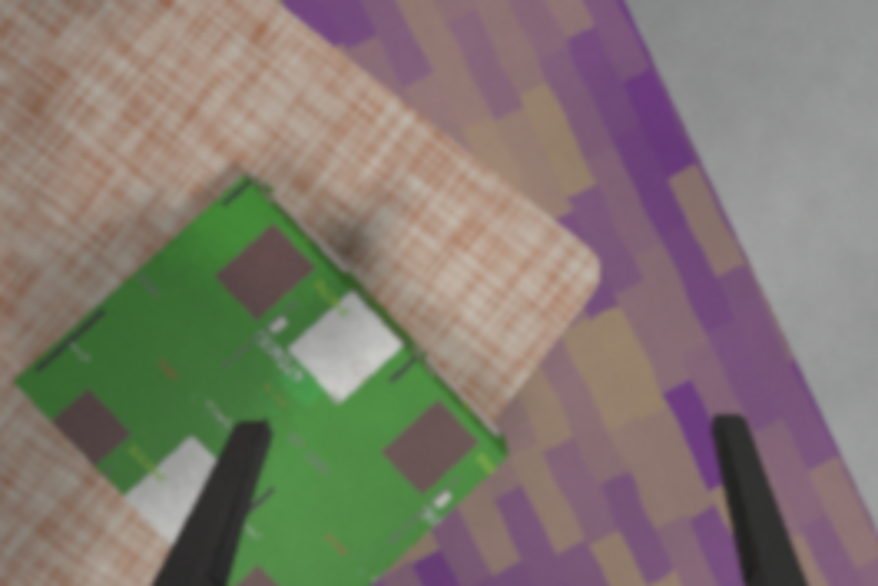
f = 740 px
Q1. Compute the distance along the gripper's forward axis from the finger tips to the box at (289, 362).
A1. Roughly 10.1 centimeters.

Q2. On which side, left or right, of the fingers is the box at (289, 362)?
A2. Left.

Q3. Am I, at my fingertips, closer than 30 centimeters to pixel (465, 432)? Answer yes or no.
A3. Yes.

